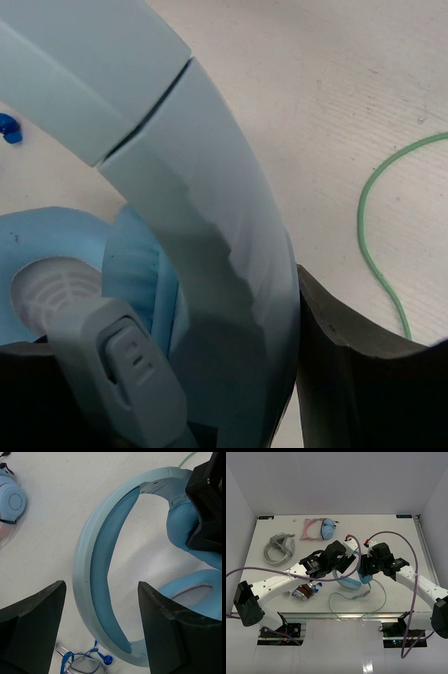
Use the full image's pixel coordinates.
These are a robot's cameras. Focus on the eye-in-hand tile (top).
[INFO] camera-nearest of the spot at pixel column 16, row 324 and the spot at pixel column 413, row 304: The spot at pixel column 16, row 324.
[INFO] depth offset the spot at pixel column 385, row 180 relative to the spot at pixel column 9, row 293: 6.0 centimeters.
[INFO] the spot at pixel column 416, row 191 depth (from camera): 21.5 centimeters.
[INFO] the spot at pixel column 16, row 324 → the spot at pixel column 9, row 293 length: 1.3 centimeters.
[INFO] the spot at pixel column 368, row 104 distance from lens: 21.7 centimeters.
[INFO] straight-line distance the spot at pixel column 242, row 165 to the spot at pixel column 413, row 304: 20.9 centimeters.
[INFO] distance camera to the spot at pixel column 242, row 165: 6.7 centimeters.
